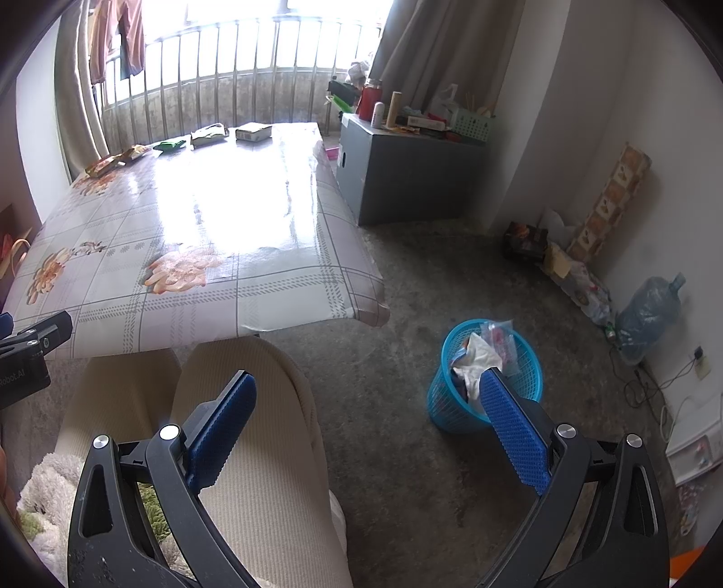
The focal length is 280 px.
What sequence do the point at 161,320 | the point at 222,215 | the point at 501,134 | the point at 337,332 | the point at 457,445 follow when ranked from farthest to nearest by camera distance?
the point at 501,134, the point at 337,332, the point at 457,445, the point at 222,215, the point at 161,320

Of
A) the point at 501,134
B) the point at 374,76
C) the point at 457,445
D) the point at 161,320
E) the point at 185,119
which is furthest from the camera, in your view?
the point at 185,119

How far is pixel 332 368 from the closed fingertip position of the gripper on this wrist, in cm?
62.2

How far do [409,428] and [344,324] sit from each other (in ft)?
1.16

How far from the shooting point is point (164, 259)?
9.55 inches

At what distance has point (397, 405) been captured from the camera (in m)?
0.68

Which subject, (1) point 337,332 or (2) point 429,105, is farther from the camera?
(2) point 429,105

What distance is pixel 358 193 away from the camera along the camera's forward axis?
107.9 cm

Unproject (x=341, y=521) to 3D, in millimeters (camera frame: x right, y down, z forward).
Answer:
(-55, 456, 433)

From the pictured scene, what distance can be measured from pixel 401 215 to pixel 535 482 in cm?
122.0

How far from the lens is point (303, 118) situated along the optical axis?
6.054 ft

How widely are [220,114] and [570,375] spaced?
2649mm

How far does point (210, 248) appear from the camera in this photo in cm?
26.3

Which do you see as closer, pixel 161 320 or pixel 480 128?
pixel 161 320

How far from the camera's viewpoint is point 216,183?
360mm

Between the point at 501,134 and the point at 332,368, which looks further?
the point at 501,134

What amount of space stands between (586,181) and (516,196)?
55.9 cm

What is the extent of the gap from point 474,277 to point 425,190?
42.9cm

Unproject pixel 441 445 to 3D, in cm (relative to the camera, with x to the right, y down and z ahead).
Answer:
(18.6, 37.6, 62.4)

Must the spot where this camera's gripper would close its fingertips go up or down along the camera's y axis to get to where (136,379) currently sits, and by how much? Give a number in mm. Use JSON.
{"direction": "down", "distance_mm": 58}

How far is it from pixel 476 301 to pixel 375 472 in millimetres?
687

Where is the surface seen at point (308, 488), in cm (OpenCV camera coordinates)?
(-5.7, 18.1, 21.5)

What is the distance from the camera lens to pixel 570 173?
1112 mm

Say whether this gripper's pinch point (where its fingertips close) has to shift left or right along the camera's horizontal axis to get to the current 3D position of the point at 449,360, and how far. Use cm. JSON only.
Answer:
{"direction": "right", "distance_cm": 16.7}

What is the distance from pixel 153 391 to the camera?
245 mm

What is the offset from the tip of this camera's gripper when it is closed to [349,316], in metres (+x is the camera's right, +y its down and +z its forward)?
(-0.017, -0.021, 0.102)

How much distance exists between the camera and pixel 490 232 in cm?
131.7
